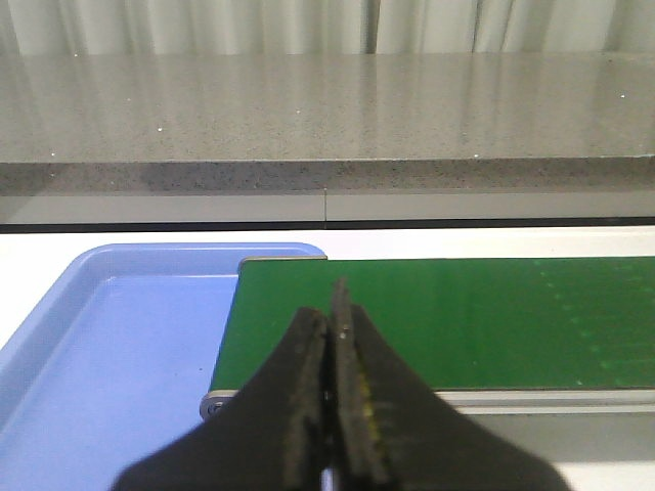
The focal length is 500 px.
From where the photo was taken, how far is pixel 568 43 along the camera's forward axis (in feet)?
3.484

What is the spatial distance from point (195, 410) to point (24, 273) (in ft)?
0.962

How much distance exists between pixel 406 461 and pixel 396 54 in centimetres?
106.6

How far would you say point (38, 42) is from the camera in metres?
1.034

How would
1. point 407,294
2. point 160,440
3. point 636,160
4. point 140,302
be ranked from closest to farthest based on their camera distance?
point 160,440
point 407,294
point 140,302
point 636,160

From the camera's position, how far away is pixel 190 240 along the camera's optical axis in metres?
0.601

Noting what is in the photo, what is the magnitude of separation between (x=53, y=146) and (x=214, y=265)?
0.267 metres

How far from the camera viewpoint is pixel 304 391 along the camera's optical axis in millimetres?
79

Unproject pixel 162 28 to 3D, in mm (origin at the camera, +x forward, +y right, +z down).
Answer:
(1015, -334, -391)

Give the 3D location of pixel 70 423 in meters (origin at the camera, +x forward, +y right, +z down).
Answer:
(0.375, -0.191, 0.149)

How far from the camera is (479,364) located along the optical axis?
1.107ft

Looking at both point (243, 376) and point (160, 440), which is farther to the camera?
point (160, 440)

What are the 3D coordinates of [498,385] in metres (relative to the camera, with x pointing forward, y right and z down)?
(0.323, 0.109, 0.104)

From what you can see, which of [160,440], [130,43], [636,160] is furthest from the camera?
[130,43]

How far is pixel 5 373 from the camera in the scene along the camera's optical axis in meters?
0.389

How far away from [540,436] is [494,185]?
1.006ft

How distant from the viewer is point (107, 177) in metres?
0.590

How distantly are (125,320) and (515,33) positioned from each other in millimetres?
944

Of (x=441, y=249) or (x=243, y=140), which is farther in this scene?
(x=243, y=140)

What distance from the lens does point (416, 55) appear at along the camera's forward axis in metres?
1.043

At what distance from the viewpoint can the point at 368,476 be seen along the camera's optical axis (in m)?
0.064

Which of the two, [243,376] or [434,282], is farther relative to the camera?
[434,282]

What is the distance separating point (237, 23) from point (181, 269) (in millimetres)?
651
